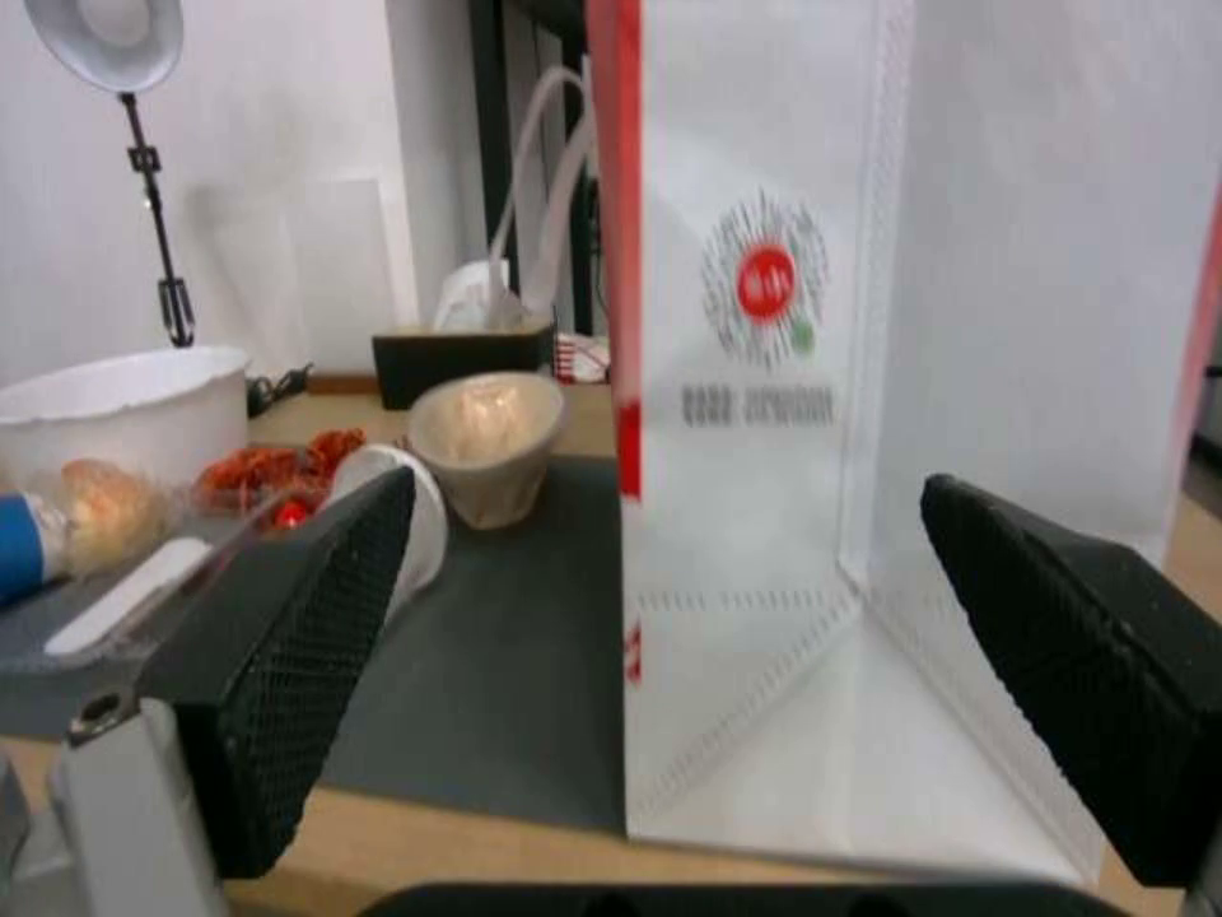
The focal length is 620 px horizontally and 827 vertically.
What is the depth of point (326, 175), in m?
0.877
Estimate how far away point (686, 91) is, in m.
0.194
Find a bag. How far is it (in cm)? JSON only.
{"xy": [905, 227], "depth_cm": 20.1}
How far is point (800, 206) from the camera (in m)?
0.201
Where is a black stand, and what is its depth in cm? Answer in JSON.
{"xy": [172, 291], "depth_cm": 81.6}
